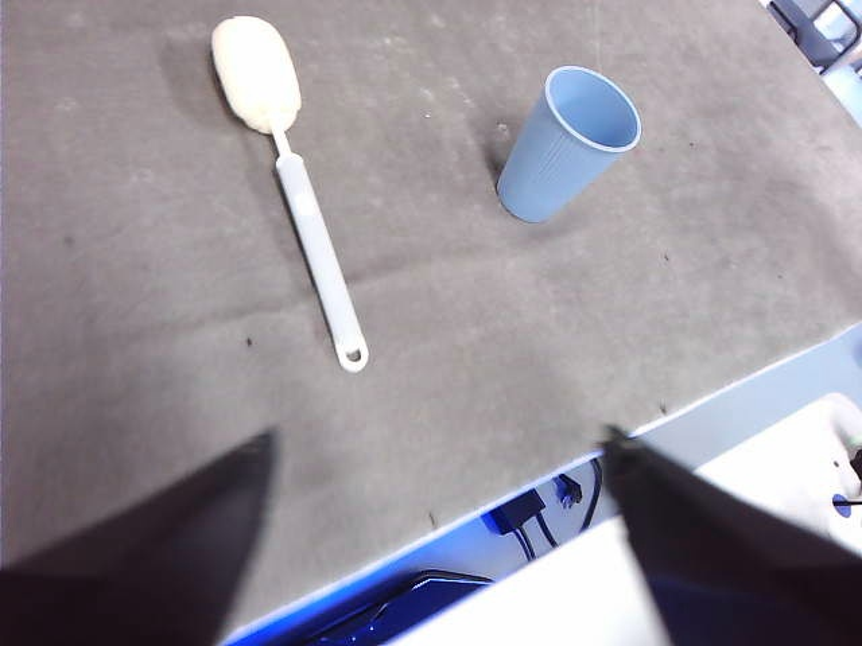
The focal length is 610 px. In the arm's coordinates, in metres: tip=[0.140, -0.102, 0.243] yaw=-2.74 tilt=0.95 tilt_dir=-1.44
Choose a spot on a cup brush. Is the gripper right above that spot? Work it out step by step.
Cup brush: pixel (290, 175)
Going straight down, the gripper lands at: (285, 593)
Offset right in the image ≈ -0.034 m
Offset up in the image ≈ 0.268 m
Image right, in the arm's axes = (cos(yaw), sin(yaw)) = (cos(-2.74), sin(-2.74)) = (-0.920, -0.391)
Image up, in the arm's axes = (-sin(yaw), cos(yaw)) = (0.391, -0.920)
Move = offset right · image right + offset up · image up = -0.034 · (-0.920, -0.391) + 0.268 · (0.391, -0.920) = (0.136, -0.233) m
Target = tip + move = (0.140, -0.102) + (0.136, -0.233) = (0.276, -0.335) m
Distance to move = √(0.136² + (-0.233)²) = 0.270 m
Lined up (within 0.02 m)? 0.270 ≥ 0.02, so no
